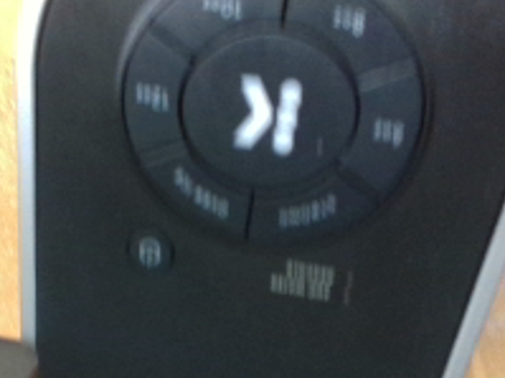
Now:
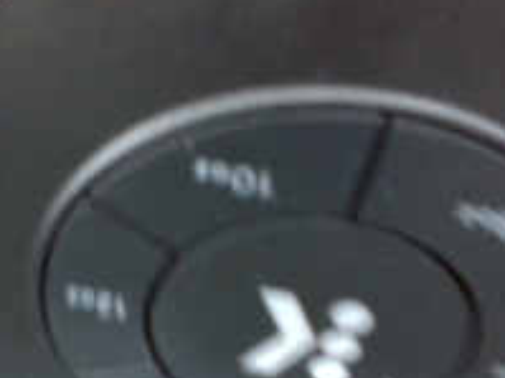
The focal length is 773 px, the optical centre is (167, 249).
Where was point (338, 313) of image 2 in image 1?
[286, 89]
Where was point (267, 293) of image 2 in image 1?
[246, 78]
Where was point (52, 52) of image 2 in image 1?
out of view
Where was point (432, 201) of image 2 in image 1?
[321, 11]
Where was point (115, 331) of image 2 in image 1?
[162, 118]
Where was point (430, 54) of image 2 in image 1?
out of view
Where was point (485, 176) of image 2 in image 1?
out of view
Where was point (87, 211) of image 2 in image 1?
[149, 33]
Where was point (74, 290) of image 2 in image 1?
[141, 90]
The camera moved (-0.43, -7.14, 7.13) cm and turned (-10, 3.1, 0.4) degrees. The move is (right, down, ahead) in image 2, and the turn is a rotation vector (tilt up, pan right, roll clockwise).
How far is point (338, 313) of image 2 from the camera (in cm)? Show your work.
Match in image 1: (286, 89)
Lens distortion: small
Corrected for the turn = (286, 89) rotated by (10, -3.1, -0.4) degrees = (247, -58)
Shift in y = -58 − 313 = -371 px
Pixels from centre = -58 − 249 = -307 px
Depth = (focal length × move down − pixels from centre × move ahead) / shift = (773 × (-7.14) − (-307) × 7.13) / (-371) = (-5519.22 − (-2188.91)) / (-371) = -3330.31 / (-371) = 9.0 cm
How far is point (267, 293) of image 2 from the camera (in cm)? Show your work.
Match in image 1: (246, 78)
Lens distortion: small
Corrected for the turn = (246, 78) rotated by (10, -3.1, -0.4) degrees = (205, -70)
Shift in y = -70 − 293 = -363 px
Pixels from centre = -70 − 249 = -319 px
Depth = (focal length × move down − pixels from centre × move ahead) / shift = (773 × (-7.14) − (-319) × 7.13) / (-363) = (-5519.22 − (-2274.47)) / (-363) = -3244.75 / (-363) = 8.9 cm
